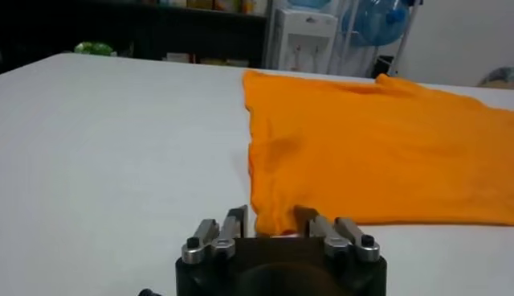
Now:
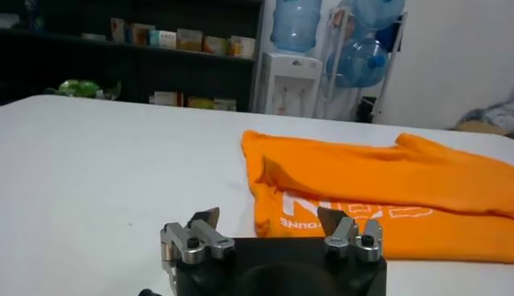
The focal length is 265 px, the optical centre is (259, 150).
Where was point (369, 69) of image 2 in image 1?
[388, 25]
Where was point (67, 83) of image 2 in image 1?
[81, 45]
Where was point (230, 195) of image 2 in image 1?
[247, 138]
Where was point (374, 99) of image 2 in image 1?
[391, 58]
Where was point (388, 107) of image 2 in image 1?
[405, 67]
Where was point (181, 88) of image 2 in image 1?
[193, 50]
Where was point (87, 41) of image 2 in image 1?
[100, 1]
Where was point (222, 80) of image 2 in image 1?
[234, 39]
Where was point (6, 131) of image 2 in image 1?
[42, 85]
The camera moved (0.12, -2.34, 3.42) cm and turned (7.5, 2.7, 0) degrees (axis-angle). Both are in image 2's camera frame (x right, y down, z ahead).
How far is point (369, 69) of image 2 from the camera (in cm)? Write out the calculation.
In image 1: (388, 25)
Lens distortion: small
With the camera's turn undone = (388, 25) rotated by (-7.5, -2.7, 0) degrees = (367, 67)
Shift in x = 367 - 369 = -2 px, too small to triangulate
Depth by eye: about 144.9 cm
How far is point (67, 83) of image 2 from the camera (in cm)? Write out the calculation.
In image 1: (81, 45)
Lens distortion: small
With the camera's turn undone = (81, 45) rotated by (-7.5, -2.7, 0) degrees = (70, 81)
Shift in x = 70 - 67 = 3 px, too small to triangulate
Depth by eye: about 147.0 cm
